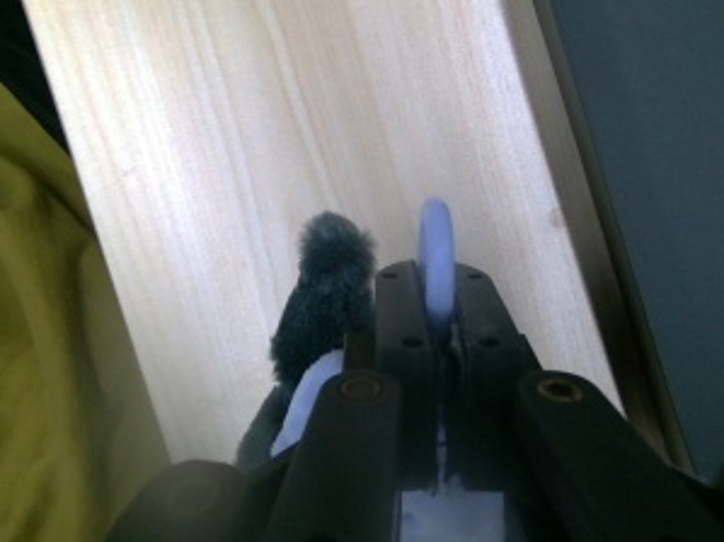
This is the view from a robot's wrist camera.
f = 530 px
> How far does pixel 357,35 lie from the point of view of this shot?
A. 0.04 meters
B. 0.16 meters
C. 0.08 meters
B
> Need depth of pixel 342,49 from the camera.
A. 0.16 meters
B. 0.09 meters
C. 0.31 meters
A
> I'm trying to figure out if pixel 693,235 or pixel 279,298 is closer to the camera. Which?
A. pixel 693,235
B. pixel 279,298
A
> What distance is pixel 23,170 from the camera at?
A. 0.49 meters
B. 0.26 meters
B
> Camera distance of pixel 291,100?
A. 0.68 meters
B. 0.17 meters
C. 0.27 meters
D. 0.43 meters
B
> From where this photo was taken, how far away is pixel 265,54?
A. 0.26 meters
B. 0.07 meters
C. 0.17 meters
D. 0.11 meters
C
> What distance is there between pixel 357,35 and pixel 279,298?
A. 0.09 meters
B. 0.15 meters
C. 0.26 meters
D. 0.05 meters
A
